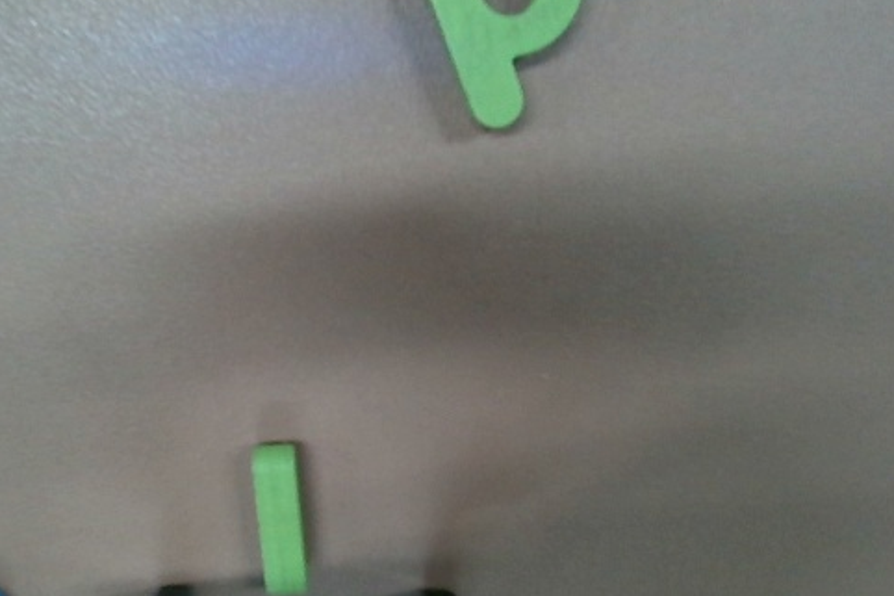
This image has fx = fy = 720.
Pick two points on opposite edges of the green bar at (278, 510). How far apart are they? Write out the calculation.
Real size ≈ 3.2 cm
Opposite edges: (273, 443), (286, 595)
Size in the image = √((286 - 273)² + (595 - 443)²) = 153 px
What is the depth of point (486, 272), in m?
0.133
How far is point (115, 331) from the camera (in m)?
0.137
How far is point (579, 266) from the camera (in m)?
0.132
